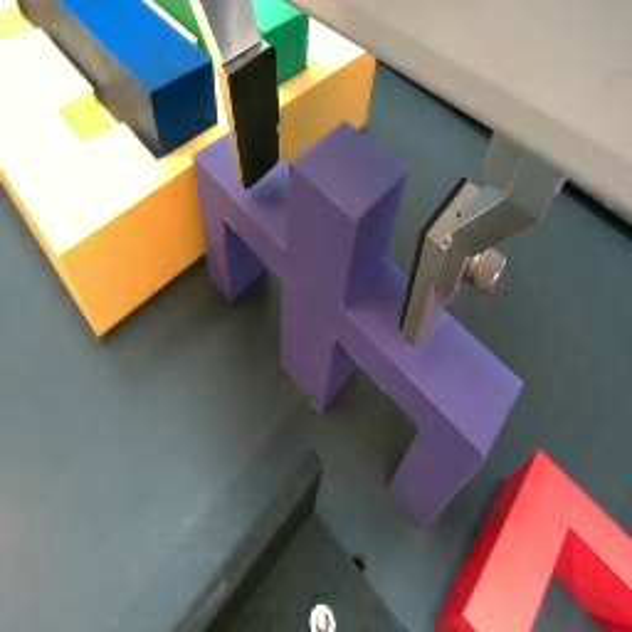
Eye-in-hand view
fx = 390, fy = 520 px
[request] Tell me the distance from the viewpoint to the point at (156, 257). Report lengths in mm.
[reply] Roughly 209 millimetres
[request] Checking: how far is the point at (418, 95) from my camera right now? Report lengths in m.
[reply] Roughly 0.346 metres
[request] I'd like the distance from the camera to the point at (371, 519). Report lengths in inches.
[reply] Roughly 7.0 inches
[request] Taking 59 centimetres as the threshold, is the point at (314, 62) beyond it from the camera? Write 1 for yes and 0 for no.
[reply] 0
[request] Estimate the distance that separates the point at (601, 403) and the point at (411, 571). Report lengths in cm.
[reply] Roughly 13.8 centimetres
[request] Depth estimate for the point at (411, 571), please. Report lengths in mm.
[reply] Roughly 169 millimetres
